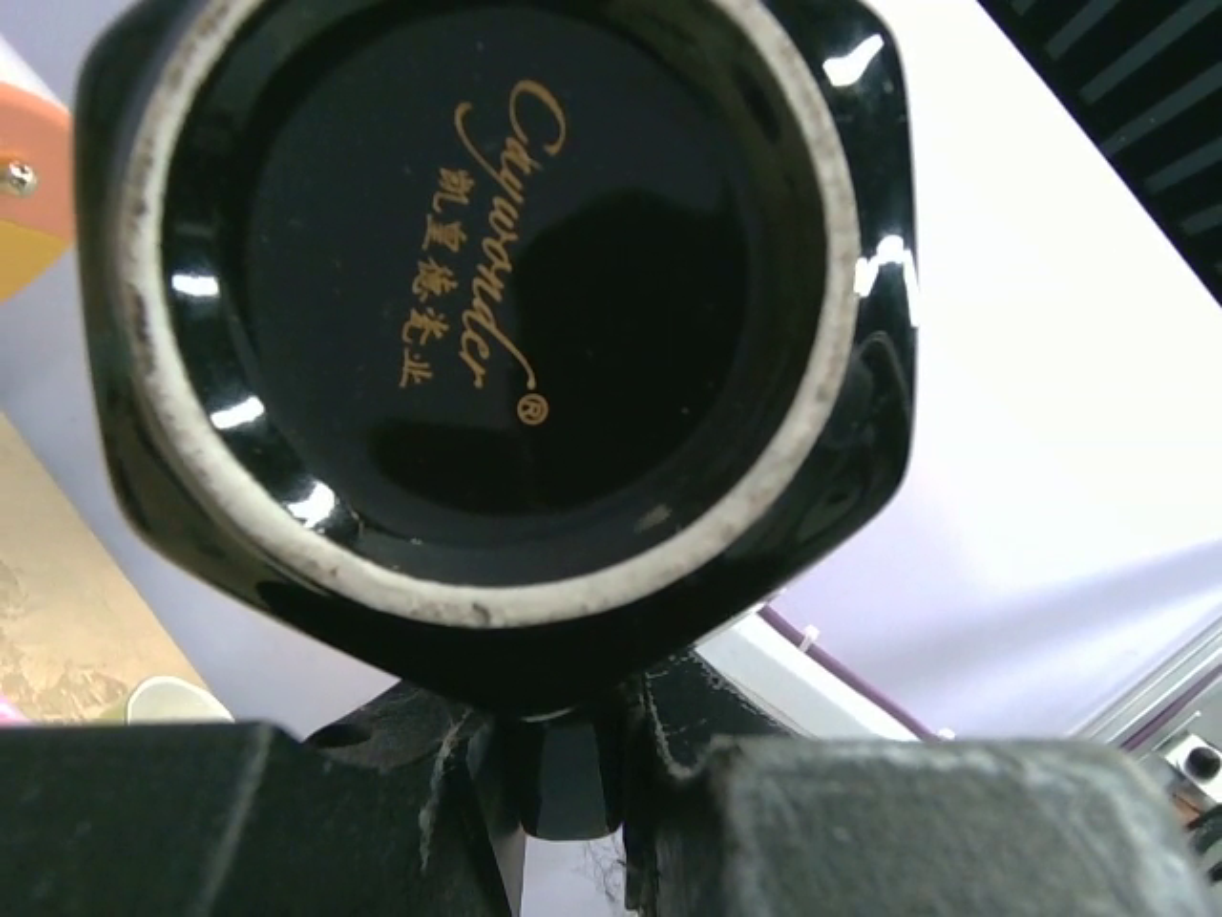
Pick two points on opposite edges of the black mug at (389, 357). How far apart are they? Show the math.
True size ≈ 7.6 cm
Opposite edges: (90, 357), (913, 357)
Size in pixels = 913 - 90 = 823 px
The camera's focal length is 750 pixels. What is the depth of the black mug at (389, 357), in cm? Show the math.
Distance = focal length * true size / size in pixels = 750 * 7.6 / 823 = 6.9 cm
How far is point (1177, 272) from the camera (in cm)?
66.2
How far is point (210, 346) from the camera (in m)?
0.07
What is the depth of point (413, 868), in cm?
4.4
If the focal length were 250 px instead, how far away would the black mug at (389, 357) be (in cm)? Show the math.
Distance = focal length * true size / size in pixels = 250 * 7.6 / 823 = 2.3 cm
